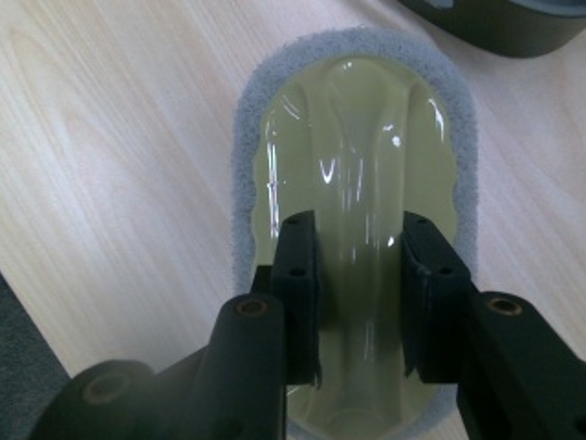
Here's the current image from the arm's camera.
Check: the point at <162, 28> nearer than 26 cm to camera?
Yes.
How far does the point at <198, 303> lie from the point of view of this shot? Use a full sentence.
The z-distance from the camera to the point at <198, 303> is 17.9 cm.
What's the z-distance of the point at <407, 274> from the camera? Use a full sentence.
Seen from the camera, the point at <407, 274> lies at a depth of 8.3 cm.
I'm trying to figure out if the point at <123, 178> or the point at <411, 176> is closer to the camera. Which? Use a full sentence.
Of the point at <411, 176> and the point at <123, 178>, the one nearer the lens is the point at <411, 176>.
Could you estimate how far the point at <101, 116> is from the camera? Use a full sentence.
The estimated depth of the point at <101, 116> from the camera is 17.7 cm.
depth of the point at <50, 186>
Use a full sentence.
The z-distance from the camera to the point at <50, 186> is 18.4 cm.
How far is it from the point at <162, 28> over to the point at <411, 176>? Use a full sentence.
In the real scene, the point at <162, 28> and the point at <411, 176> are separated by 12.9 cm, point to point.
